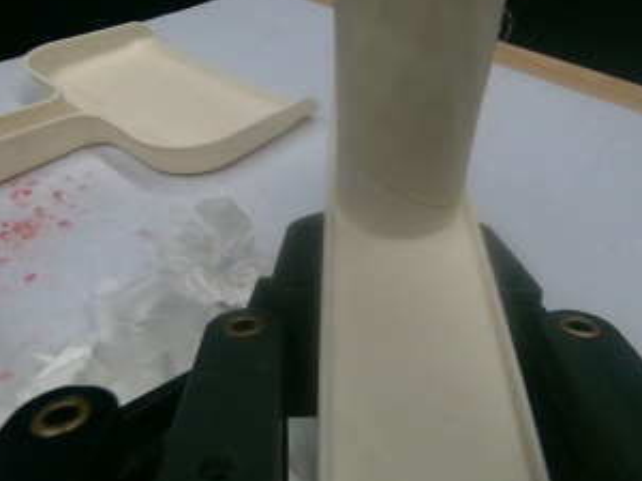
From where this photo was taken, how far away is point column 155, row 125?
[A] 3.7 centimeters
[B] 14.3 centimeters
[C] 7.3 centimeters
[D] 28.0 centimeters
D
Tell me the distance from the camera to point column 298, row 402.
[A] 14.7 centimeters
[B] 7.4 centimeters
B
From the camera's point of view, is point column 155, row 193 or point column 180, row 120 farther away?
[A] point column 155, row 193
[B] point column 180, row 120
B
How far back from the lens is point column 610, row 251?
[A] 21.1 centimeters
[B] 39.7 centimeters
[C] 11.2 centimeters
[D] 5.9 centimeters
A
Give me the direct distance from point column 155, row 125 to point column 298, row 402.
[A] 37.1 centimeters
[B] 24.5 centimeters
[C] 16.2 centimeters
[D] 56.2 centimeters
B
